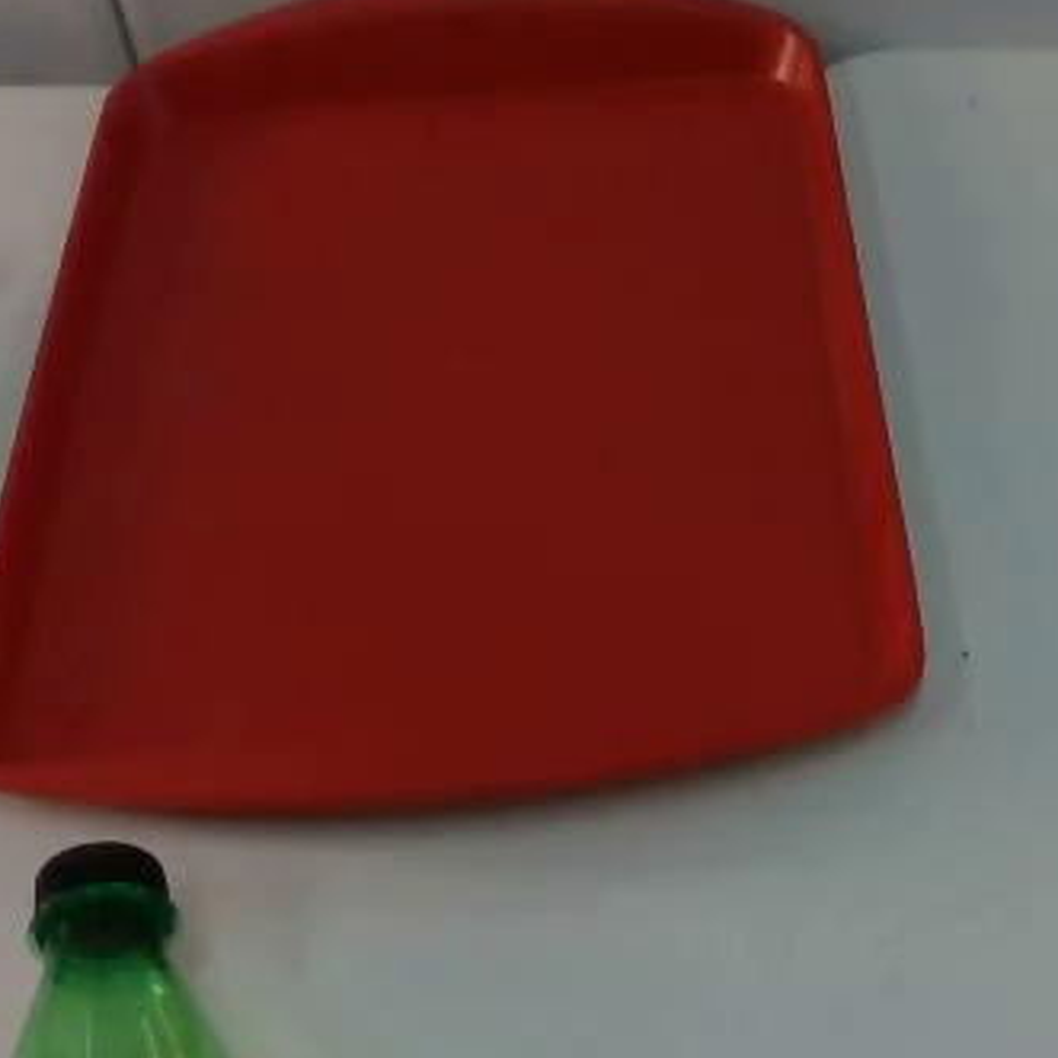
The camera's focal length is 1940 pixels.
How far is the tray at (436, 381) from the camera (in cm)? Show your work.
Physical span ≈ 26.0 cm
Edges: (18, 446), (871, 339)
Span in pixels = √((871 - 18)² + (446 - 339)²) = 860 px
Distance from the camera = focal length · physical span / span in pixels = 1940 · 26.0 / 860 = 58.7 cm
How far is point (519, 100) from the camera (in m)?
0.719
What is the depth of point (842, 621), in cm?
54.0
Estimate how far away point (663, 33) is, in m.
0.714
